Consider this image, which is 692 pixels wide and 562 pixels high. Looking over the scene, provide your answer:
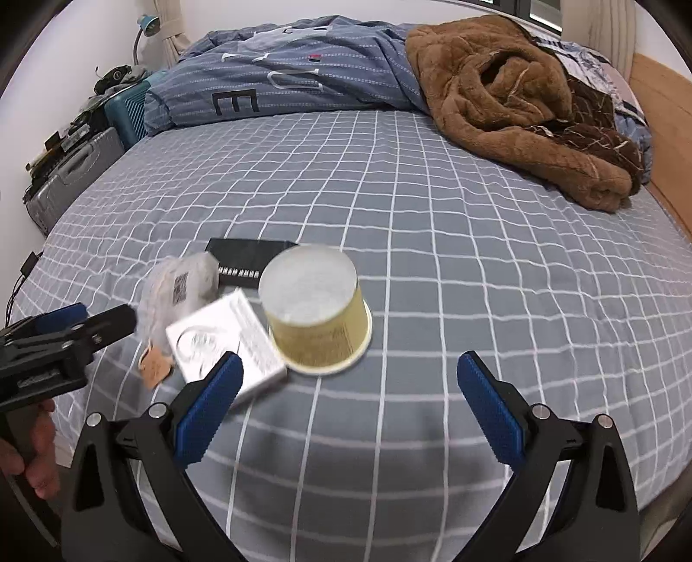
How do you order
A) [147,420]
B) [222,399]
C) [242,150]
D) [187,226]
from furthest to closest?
[242,150] > [187,226] > [222,399] > [147,420]

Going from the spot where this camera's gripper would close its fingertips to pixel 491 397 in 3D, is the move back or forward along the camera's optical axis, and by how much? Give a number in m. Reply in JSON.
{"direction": "back", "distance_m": 0.053}

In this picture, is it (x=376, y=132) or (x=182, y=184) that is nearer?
(x=182, y=184)

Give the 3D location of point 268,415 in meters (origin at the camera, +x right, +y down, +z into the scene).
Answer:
(-0.062, 0.099, 0.173)

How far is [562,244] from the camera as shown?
0.28 metres

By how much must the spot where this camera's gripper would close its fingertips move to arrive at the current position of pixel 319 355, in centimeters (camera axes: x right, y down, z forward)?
(-2.4, 1.4, 4.7)

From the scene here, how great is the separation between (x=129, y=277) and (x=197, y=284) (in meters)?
0.18

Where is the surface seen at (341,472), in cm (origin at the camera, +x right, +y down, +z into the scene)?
(-0.7, 12.8, 14.5)

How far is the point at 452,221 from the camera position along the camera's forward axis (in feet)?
1.01

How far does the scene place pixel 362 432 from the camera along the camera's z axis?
0.17m

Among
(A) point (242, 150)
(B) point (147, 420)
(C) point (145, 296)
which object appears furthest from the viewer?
(A) point (242, 150)

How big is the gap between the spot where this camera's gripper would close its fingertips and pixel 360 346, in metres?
0.07

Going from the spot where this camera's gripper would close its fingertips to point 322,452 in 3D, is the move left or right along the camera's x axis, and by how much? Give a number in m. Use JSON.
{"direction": "left", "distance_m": 0.021}

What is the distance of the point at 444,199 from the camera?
1.120ft

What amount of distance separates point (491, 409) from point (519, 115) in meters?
0.61

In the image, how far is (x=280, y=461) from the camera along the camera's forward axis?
149 millimetres

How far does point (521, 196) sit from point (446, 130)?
0.786 ft

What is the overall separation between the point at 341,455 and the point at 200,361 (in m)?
0.12

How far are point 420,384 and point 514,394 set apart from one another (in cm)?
12.2

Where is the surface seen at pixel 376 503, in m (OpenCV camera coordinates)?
(0.016, 0.146, 0.129)

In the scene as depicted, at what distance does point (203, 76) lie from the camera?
1.772 feet

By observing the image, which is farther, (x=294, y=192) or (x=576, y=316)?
(x=294, y=192)

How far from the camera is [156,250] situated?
289mm

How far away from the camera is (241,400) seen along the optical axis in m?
0.17

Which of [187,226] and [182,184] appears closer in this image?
[187,226]

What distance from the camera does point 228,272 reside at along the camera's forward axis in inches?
10.26

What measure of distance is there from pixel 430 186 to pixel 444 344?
9.87 inches
